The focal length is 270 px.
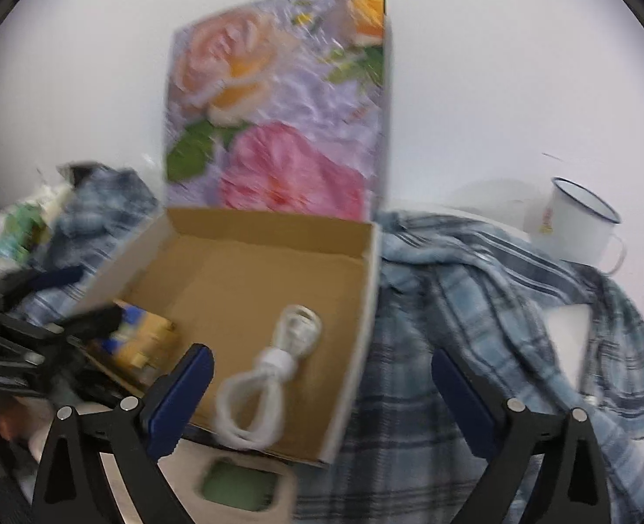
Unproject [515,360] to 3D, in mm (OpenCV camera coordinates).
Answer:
(132, 65, 139)

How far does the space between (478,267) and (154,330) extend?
0.803 ft

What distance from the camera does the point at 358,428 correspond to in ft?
0.449

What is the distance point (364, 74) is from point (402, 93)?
9.7 cm

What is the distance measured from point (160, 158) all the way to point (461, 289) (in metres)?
0.526

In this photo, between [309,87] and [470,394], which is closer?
[470,394]

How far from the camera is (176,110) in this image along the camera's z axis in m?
0.291

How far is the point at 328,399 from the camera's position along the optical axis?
0.152 meters

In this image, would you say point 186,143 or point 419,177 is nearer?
point 186,143

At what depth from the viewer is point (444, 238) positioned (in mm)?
219

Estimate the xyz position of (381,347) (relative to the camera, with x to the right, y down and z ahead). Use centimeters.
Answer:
(4.2, 6.1, 18.3)

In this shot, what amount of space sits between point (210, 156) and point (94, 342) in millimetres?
251

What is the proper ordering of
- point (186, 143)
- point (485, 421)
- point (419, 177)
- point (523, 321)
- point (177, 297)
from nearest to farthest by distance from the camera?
1. point (485, 421)
2. point (523, 321)
3. point (177, 297)
4. point (186, 143)
5. point (419, 177)

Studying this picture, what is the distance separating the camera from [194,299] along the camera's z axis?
0.218 metres

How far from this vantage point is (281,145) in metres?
0.270

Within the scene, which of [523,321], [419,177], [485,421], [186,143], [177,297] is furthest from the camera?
[419,177]

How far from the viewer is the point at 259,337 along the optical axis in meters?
0.189

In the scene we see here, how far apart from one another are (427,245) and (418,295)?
4.1 cm

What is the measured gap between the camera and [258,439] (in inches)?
4.17

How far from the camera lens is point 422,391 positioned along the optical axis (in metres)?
0.147

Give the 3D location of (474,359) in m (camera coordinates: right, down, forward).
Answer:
(0.104, 0.065, 0.153)

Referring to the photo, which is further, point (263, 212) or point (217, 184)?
point (217, 184)

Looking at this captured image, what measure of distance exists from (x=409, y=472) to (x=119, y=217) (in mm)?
403
